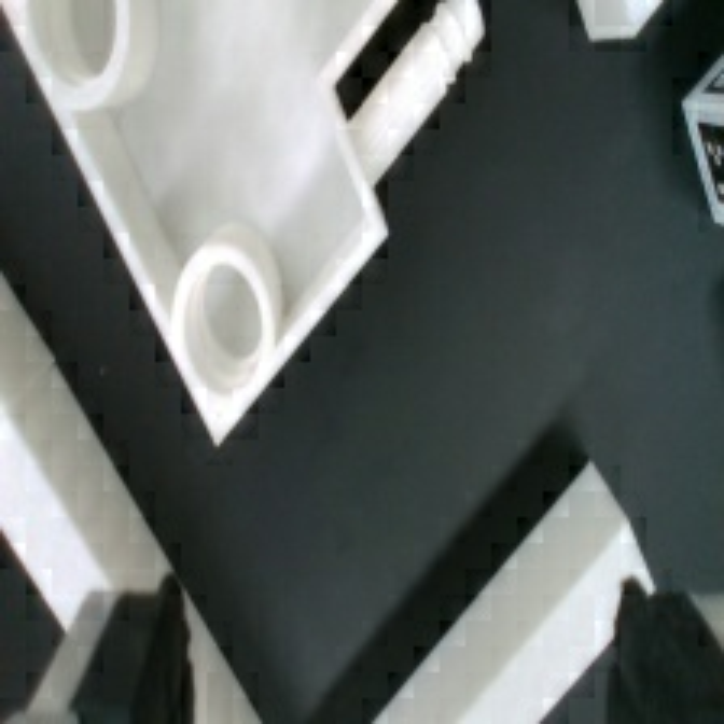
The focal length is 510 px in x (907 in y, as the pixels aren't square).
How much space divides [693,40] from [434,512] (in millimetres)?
137

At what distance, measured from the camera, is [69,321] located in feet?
0.636

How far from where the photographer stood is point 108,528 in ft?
0.628

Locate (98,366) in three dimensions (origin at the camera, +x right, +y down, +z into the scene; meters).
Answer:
(-0.103, 0.002, 0.197)

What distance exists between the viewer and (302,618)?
8.57 inches

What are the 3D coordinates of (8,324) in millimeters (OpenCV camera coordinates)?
(-129, -6, 184)

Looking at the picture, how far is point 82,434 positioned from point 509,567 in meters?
0.171

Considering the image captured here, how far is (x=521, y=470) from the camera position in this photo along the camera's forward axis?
0.210m

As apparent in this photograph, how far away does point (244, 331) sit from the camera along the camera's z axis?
194mm

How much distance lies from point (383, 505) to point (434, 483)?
2.2cm

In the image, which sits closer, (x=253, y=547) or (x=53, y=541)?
(x=53, y=541)

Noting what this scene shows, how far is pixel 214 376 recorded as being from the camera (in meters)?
0.175

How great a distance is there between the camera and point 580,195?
19.2cm

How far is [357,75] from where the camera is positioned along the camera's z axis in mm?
181

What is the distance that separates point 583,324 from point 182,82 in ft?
0.518

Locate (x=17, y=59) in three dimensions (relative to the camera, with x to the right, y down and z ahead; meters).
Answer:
(-0.122, -0.058, 0.178)

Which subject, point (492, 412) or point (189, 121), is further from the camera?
point (492, 412)

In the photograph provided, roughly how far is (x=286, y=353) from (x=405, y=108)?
60 millimetres

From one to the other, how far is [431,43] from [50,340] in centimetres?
15.4

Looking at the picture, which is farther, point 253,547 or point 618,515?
point 253,547

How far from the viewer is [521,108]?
0.186 m
